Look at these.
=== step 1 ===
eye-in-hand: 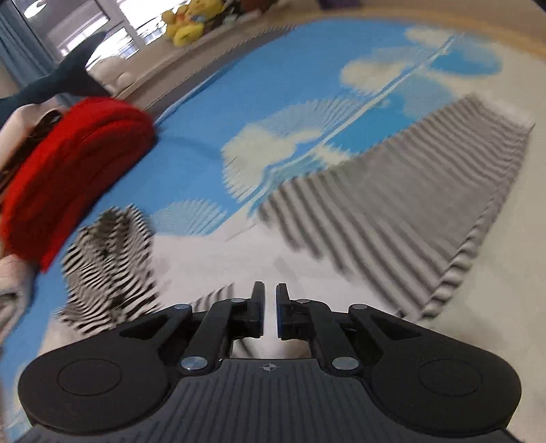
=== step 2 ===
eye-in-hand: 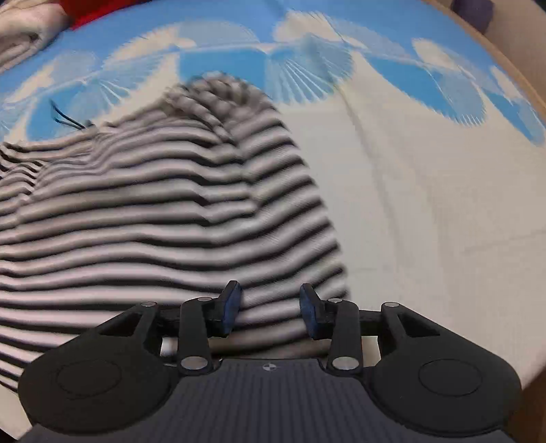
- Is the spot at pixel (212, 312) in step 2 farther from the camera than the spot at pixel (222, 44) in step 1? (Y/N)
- N
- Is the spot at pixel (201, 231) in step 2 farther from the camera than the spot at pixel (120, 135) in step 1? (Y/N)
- N
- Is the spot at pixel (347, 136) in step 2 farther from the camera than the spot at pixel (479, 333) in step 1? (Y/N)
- Y
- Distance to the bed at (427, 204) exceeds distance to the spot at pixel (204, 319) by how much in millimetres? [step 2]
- Approx. 134 mm
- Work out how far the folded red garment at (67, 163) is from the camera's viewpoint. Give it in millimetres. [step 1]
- Approx. 473 mm
